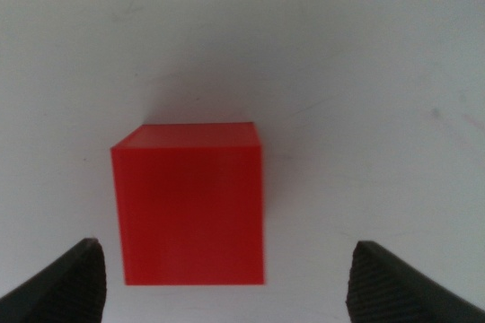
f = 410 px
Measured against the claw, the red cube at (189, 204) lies left.
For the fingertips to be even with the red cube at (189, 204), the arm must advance 2.4 cm.
